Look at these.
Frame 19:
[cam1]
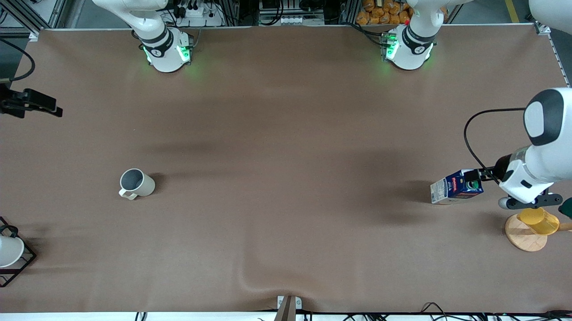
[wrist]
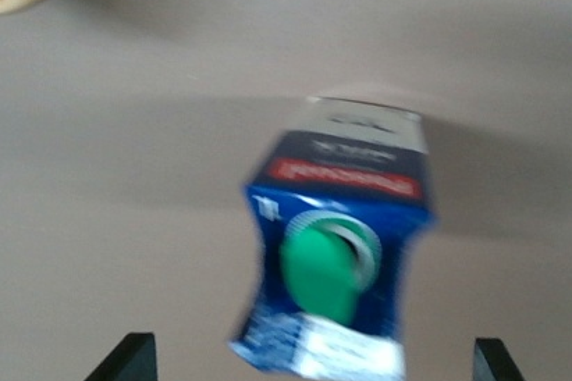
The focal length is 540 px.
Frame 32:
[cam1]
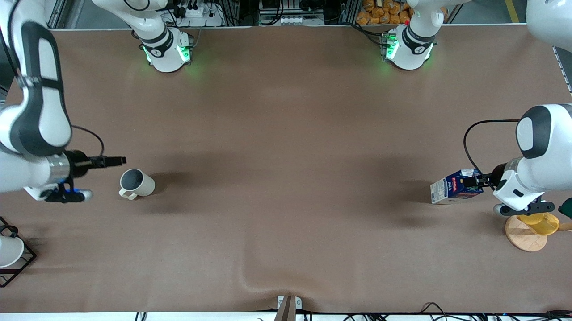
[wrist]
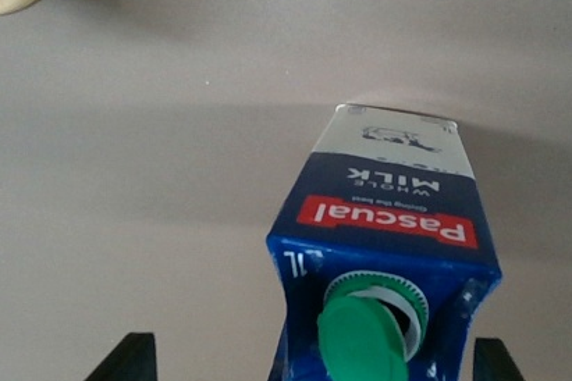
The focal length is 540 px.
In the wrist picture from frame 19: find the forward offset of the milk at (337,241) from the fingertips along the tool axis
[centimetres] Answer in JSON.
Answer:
{"value_cm": 2.8}
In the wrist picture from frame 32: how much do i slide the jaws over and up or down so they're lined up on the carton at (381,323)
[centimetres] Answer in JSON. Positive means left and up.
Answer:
{"left_cm": -1.9, "up_cm": 2.1}
